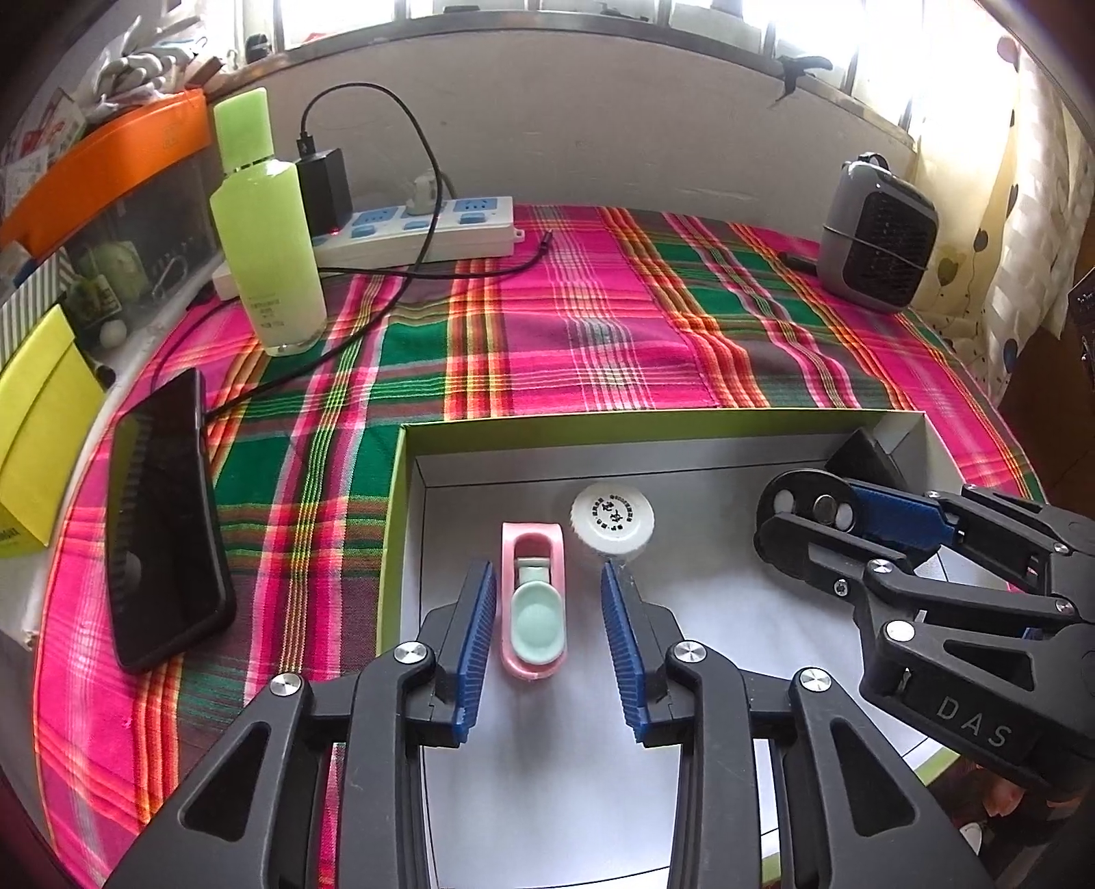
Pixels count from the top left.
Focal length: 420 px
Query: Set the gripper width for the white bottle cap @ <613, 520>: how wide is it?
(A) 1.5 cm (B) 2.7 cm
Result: B
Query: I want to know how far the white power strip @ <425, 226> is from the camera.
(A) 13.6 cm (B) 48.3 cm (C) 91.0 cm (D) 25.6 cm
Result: D
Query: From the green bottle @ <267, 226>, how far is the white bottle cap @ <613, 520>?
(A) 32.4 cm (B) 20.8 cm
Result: B
